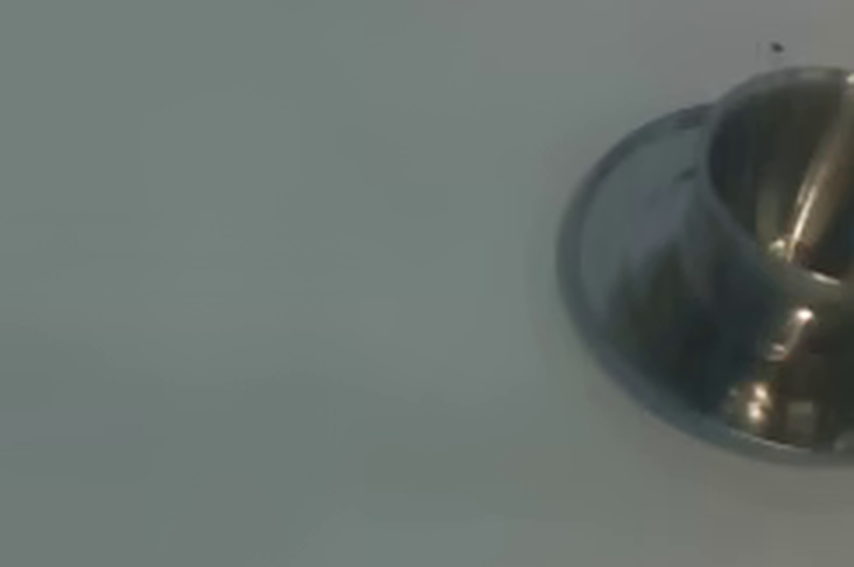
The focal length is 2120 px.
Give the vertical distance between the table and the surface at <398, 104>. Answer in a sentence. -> Measured up from the table, the surface at <398, 104> is at 0.0 centimeters.
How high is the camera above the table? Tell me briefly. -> The camera is 33.8 centimeters above the table.
